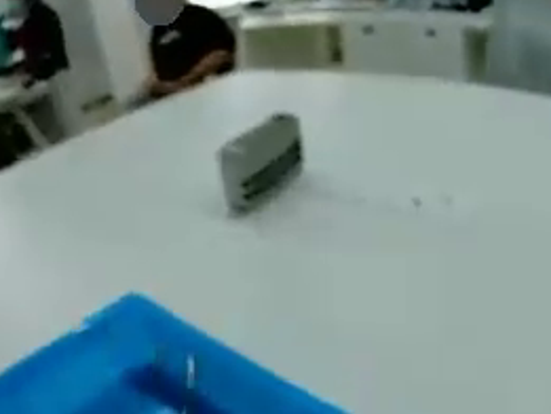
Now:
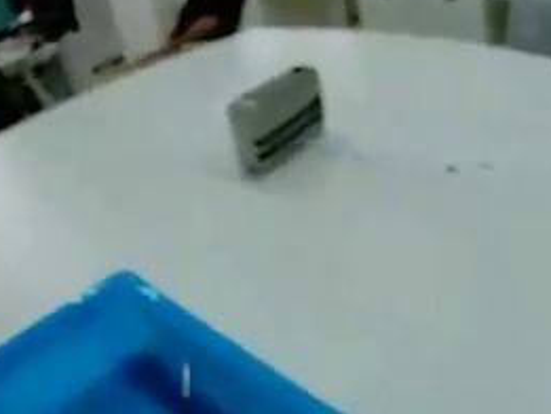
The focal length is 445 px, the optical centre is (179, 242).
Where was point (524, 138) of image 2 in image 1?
[490, 170]
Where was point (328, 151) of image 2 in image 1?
[309, 190]
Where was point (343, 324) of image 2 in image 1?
[321, 337]
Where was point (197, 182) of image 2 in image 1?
[191, 219]
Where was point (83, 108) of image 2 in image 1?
[77, 149]
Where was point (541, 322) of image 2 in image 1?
[497, 329]
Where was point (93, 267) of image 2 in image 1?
[100, 294]
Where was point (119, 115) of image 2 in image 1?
[115, 155]
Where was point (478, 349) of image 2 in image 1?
[439, 354]
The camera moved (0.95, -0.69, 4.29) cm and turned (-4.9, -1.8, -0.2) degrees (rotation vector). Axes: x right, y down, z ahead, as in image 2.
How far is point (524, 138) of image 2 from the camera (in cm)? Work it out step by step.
Same point in image 1: (490, 170)
Lens distortion: too large to triangulate
Depth by eye ≈ 34.9 cm
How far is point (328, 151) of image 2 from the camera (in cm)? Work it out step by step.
Same point in image 1: (309, 190)
Lens distortion: too large to triangulate
Depth by eye ≈ 40.3 cm
